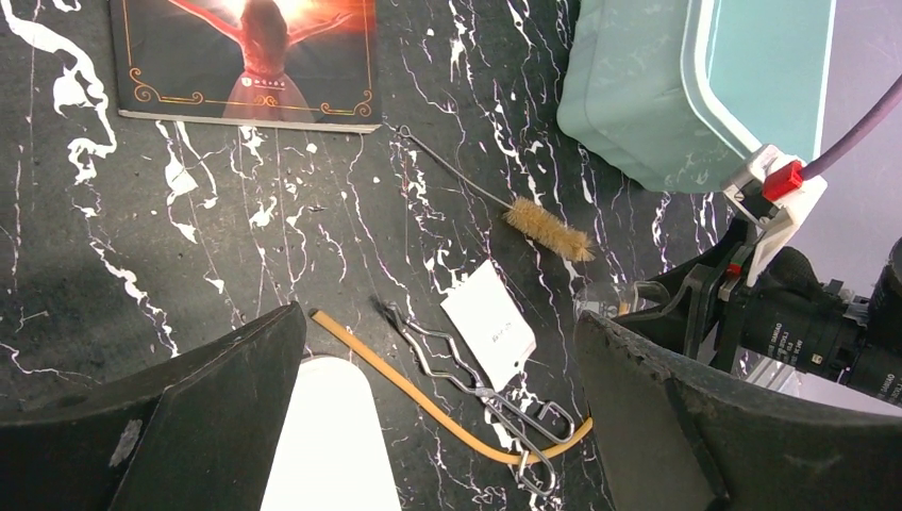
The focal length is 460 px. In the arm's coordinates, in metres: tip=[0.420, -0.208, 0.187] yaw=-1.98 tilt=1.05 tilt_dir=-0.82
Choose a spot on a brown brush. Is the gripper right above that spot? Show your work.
Brown brush: pixel (528, 217)
Going straight down, the gripper lands at: (284, 296)
Error right in the image ≈ 0.191 m
Error up in the image ≈ 0.062 m
Image right, in the arm's axes = (cos(yaw), sin(yaw)) = (cos(-1.98), sin(-1.98)) = (-0.398, -0.917)
Image up, in the arm's axes = (-sin(yaw), cos(yaw)) = (0.917, -0.398)
Move = error right × image right + error up × image up = 0.191 × (-0.398, -0.917) + 0.062 × (0.917, -0.398) = (-0.019, -0.200) m
Goal = tip + move = (0.420, -0.208) + (-0.019, -0.200) = (0.401, -0.408) m
Length of the move = √((-0.019)² + (-0.200)²) = 0.201 m
Lined up (within 0.02 m)? 0.201 ≥ 0.02, so no
